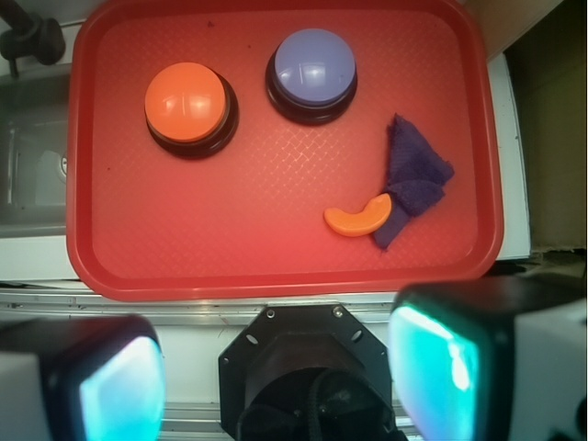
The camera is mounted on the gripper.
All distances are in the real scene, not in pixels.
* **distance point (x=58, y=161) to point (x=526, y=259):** 487 mm
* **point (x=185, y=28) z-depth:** 290 mm
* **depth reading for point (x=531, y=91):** 301 mm
